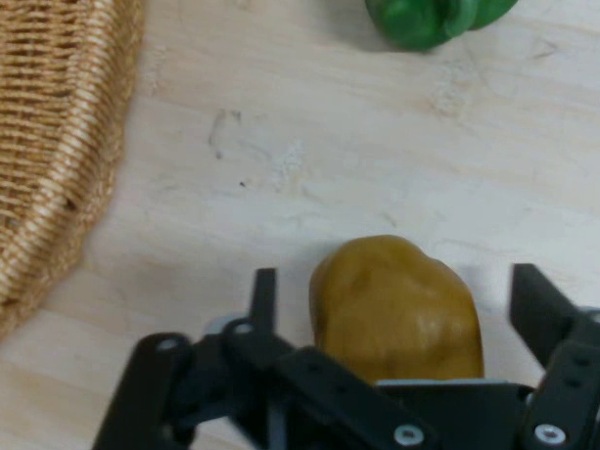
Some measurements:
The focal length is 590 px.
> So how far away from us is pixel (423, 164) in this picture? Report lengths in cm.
Roughly 22.7 cm from the viewpoint.
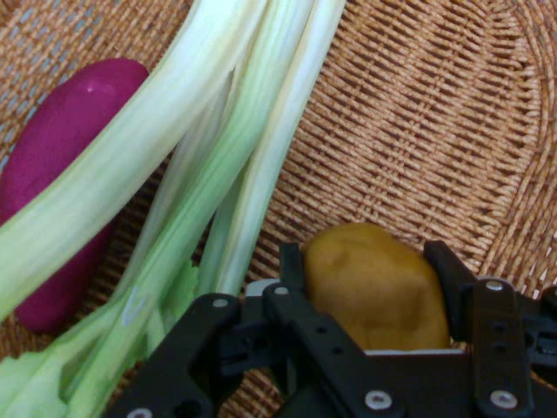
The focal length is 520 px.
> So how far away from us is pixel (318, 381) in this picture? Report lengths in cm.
Roughly 10.6 cm from the viewpoint.
